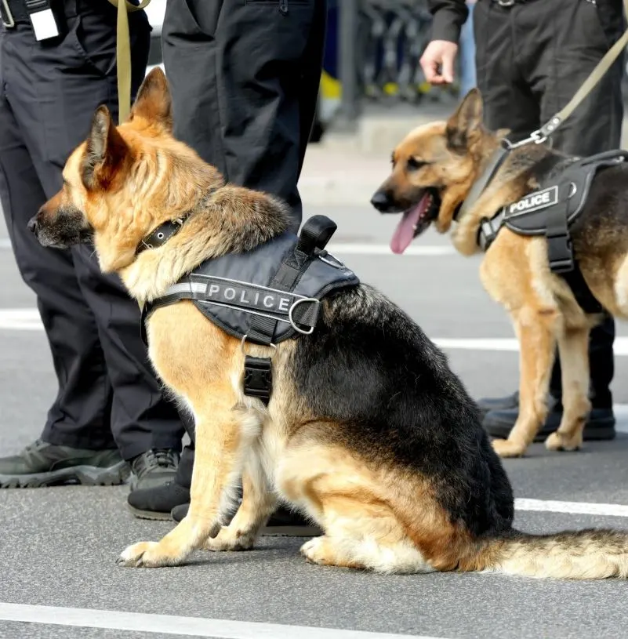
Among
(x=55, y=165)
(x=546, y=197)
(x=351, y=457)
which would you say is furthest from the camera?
(x=546, y=197)

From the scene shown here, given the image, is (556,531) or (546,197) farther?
(546,197)

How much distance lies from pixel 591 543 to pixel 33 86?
9.42ft

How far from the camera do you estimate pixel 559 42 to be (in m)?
11.4

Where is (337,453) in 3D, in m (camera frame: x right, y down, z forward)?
(0.07, 0.38, 7.37)

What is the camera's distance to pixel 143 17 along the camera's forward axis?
9.29 metres

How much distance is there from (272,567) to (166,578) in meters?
0.44

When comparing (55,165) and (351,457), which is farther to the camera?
(55,165)

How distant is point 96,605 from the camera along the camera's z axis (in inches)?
280

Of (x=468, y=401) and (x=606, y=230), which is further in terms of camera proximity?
(x=606, y=230)

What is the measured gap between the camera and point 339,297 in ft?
24.9

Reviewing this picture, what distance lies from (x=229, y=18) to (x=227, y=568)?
1.83 metres

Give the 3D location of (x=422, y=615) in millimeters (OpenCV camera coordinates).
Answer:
(288, 789, 6906)

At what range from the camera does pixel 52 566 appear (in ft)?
25.6

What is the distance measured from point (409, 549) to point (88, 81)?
2467 mm

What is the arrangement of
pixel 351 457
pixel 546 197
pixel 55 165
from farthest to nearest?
pixel 546 197
pixel 55 165
pixel 351 457

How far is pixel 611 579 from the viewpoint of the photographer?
7367 millimetres

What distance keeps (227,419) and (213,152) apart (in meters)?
1.49

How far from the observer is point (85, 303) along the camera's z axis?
9703 millimetres

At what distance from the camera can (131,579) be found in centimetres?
754

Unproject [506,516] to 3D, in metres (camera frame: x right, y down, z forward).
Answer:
(0.57, 0.58, 7.63)

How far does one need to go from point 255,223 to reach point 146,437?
179cm

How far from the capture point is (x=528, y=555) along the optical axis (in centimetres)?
739
